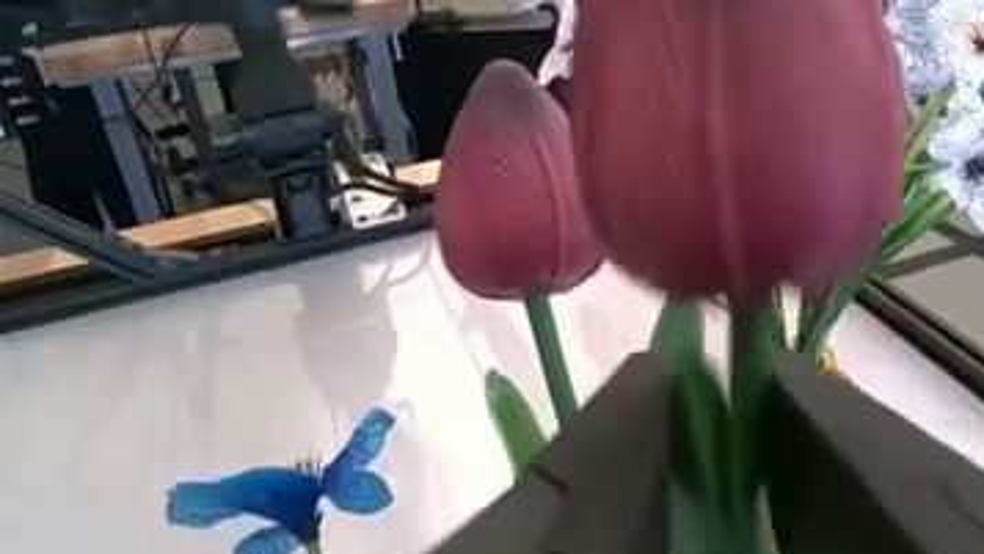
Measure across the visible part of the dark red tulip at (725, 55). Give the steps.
Physical size ≈ 3.1 cm
Edge pixels: (577, 55), (894, 55)
Size in pixels = 894 − 577 = 317 px
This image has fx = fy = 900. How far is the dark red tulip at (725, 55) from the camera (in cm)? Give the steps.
Depth = focal length × physical size / size in pixels = 900 × 3.1 / 317 = 8.8 cm
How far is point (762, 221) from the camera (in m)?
0.089
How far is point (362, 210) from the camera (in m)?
0.882
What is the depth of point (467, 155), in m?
0.179
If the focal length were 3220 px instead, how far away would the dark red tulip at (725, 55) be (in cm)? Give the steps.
Depth = focal length × physical size / size in pixels = 3220 × 3.1 / 317 = 31.5 cm
